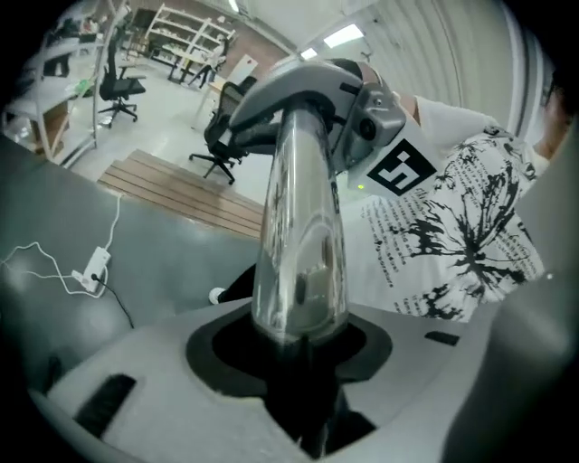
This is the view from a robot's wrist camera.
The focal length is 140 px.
**whether the point at (x=239, y=153) is farther from the viewer than the point at (x=265, y=185)
Return a boolean.**
false

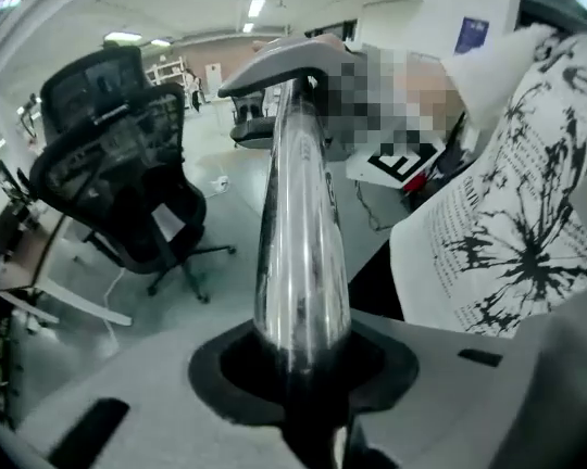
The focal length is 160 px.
**whether the point at (x=246, y=274) is farther from the viewer than the point at (x=215, y=102)
Return a boolean.**
false

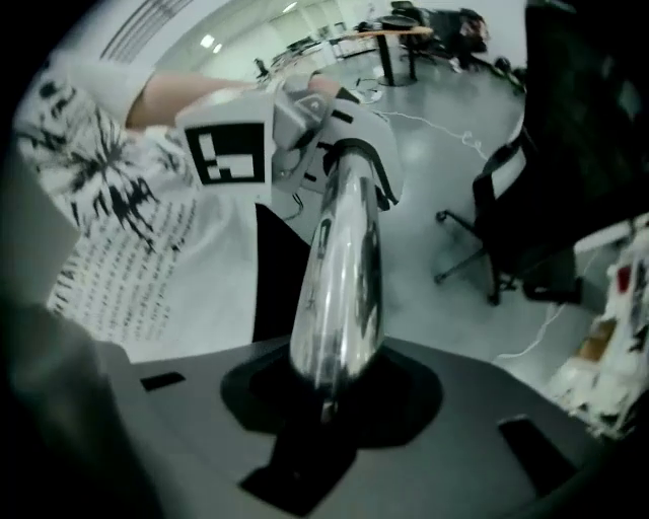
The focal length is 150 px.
**whether the point at (x=295, y=204) is farther from the viewer than the point at (x=457, y=306)
Return a boolean.**
true

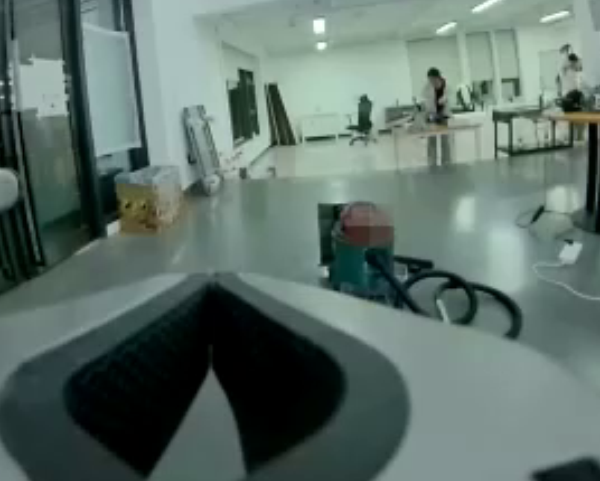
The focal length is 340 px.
**whether the vacuum cleaner near (x=366, y=238) is farther from the viewer than the point at (x=137, y=142)
Return a boolean.**
false

